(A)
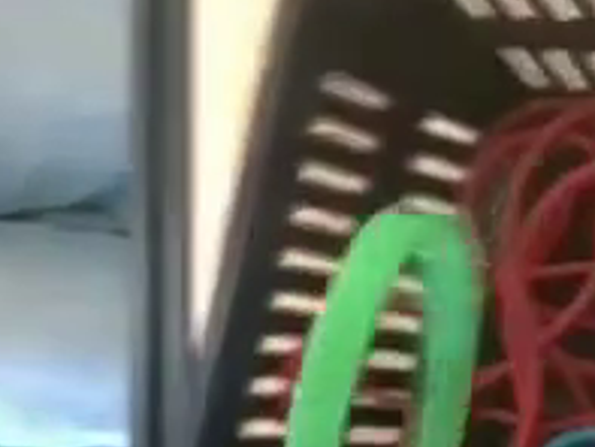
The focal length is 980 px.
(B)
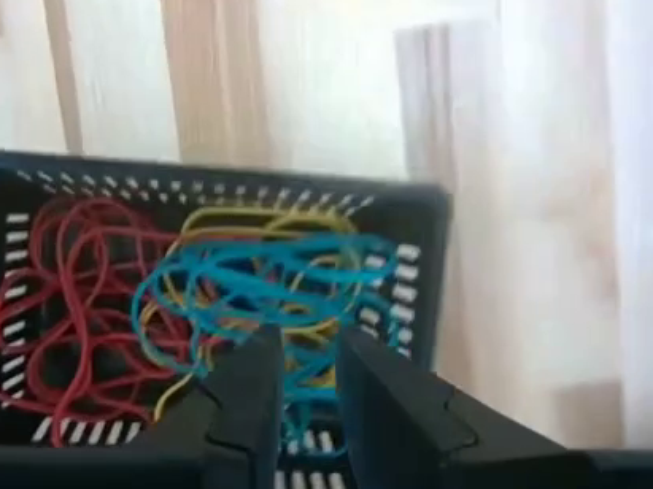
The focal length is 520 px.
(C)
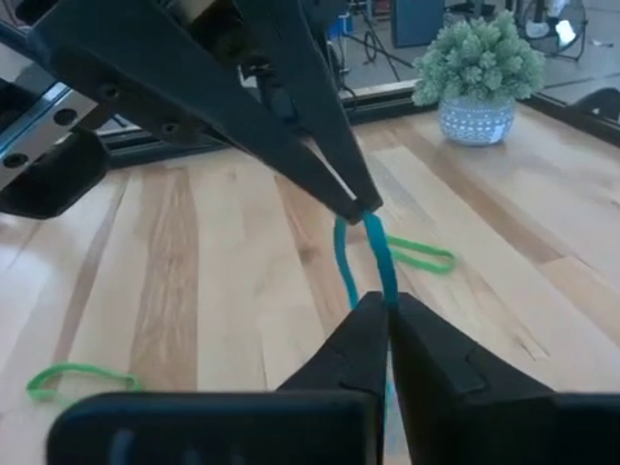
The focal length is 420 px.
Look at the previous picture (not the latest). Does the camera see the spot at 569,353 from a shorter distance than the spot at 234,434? nope
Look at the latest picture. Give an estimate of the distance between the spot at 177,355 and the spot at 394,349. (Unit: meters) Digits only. 0.242
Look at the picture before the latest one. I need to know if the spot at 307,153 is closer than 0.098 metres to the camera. nope
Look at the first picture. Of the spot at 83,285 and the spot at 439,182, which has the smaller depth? spot at 439,182
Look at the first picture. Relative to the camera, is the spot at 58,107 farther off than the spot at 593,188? yep
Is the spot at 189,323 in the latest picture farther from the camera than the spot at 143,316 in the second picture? yep
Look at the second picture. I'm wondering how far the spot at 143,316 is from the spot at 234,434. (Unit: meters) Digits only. 0.141
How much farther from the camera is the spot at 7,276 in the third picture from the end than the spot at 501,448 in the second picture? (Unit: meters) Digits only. 0.548
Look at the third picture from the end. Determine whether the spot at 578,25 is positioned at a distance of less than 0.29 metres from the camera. yep
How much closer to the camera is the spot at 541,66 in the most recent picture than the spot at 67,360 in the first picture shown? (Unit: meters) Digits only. 0.122
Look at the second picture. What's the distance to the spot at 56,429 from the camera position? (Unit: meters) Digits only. 0.181
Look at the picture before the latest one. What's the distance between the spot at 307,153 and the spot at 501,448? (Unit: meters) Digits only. 0.162
